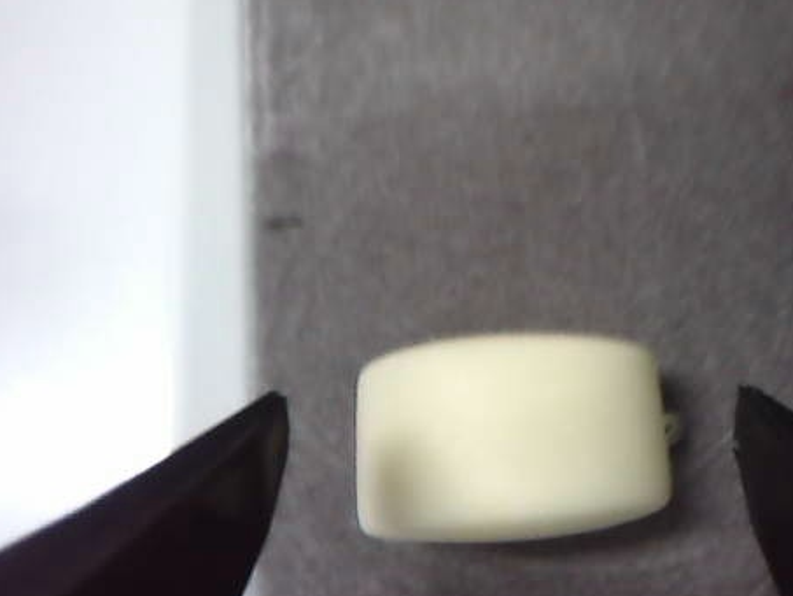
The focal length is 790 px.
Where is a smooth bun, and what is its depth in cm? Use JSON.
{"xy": [512, 437], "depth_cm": 14.2}
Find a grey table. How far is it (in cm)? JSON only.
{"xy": [550, 70], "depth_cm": 21.0}
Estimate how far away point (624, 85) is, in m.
0.208
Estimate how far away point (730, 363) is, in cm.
18.2
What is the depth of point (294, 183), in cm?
19.9
